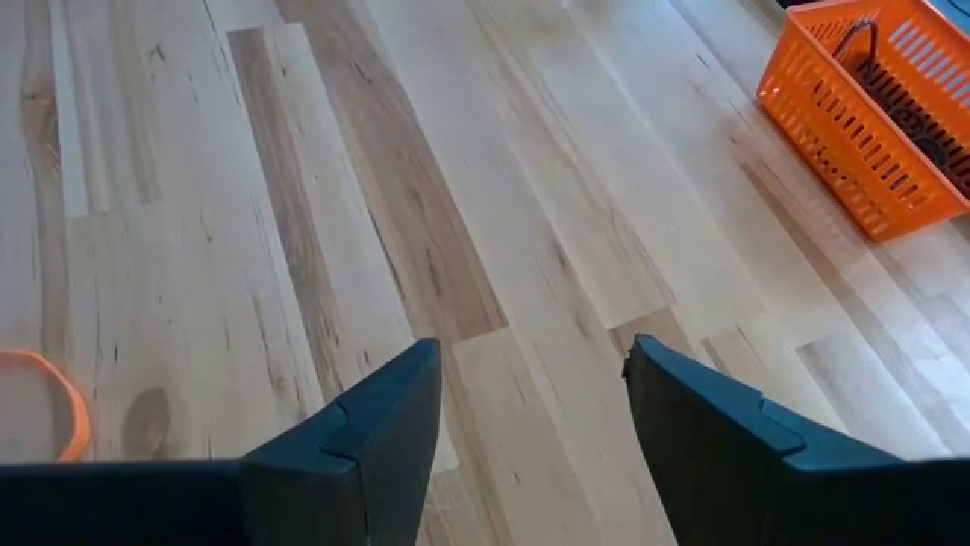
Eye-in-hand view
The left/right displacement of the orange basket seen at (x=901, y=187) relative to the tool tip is 21 centimeters right.
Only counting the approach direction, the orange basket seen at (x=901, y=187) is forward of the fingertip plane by 16 centimeters.
